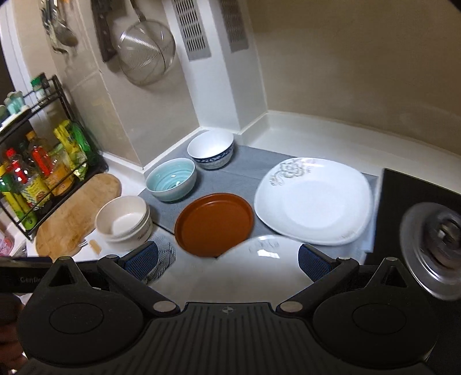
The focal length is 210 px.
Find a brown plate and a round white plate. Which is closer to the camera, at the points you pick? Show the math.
Brown plate: at (213, 224), depth: about 38.7 cm
Round white plate: at (253, 265), depth: about 29.3 cm
Compare the depths: 29.3 < 38.7
Answer: round white plate
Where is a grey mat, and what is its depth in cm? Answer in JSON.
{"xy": [245, 170], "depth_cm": 49.1}
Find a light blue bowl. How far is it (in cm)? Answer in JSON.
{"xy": [171, 178], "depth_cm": 48.9}
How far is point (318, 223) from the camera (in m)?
0.329
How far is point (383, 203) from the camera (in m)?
0.326
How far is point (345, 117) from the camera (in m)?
0.469
